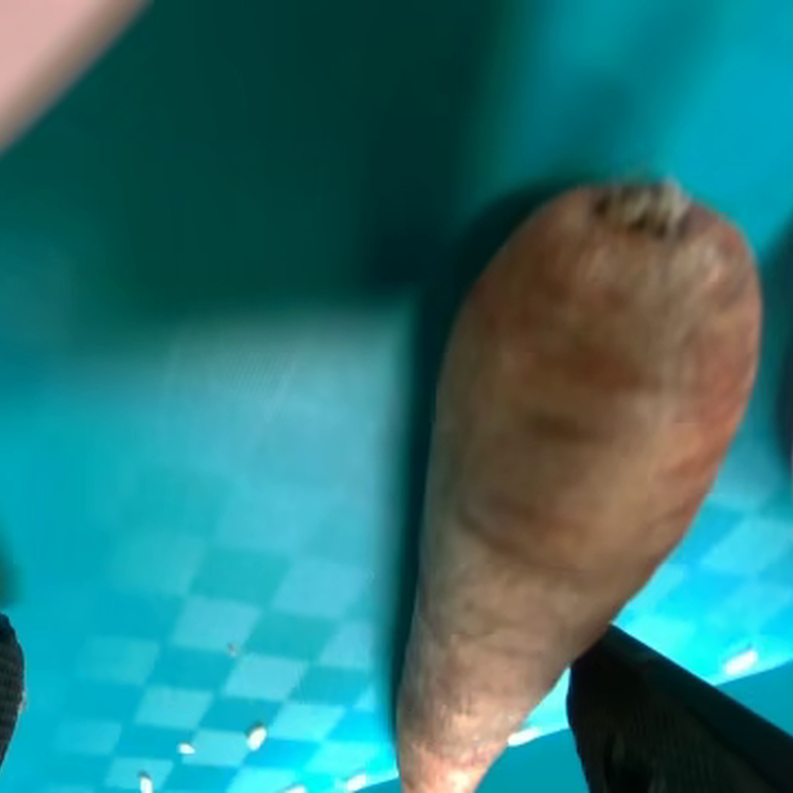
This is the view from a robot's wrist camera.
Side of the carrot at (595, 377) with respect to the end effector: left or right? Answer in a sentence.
With the gripper as reference, the carrot at (595, 377) sits to the right.
